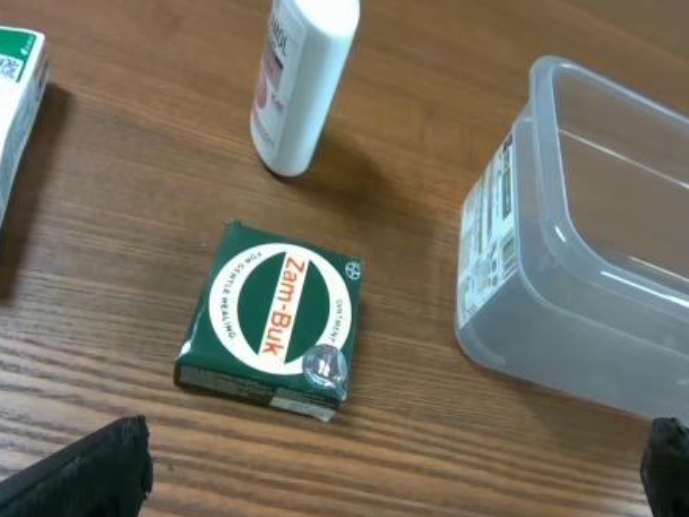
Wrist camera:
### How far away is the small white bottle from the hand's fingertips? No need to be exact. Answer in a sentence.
I estimate 7in.

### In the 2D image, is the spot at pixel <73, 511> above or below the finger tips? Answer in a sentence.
The spot at pixel <73, 511> appears below the finger tips in the 2D image.

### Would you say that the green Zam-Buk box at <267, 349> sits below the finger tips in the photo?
No.

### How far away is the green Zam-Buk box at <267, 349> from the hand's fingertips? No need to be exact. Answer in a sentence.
I estimate 4in.

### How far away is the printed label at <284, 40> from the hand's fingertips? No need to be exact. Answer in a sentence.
I estimate 7in.

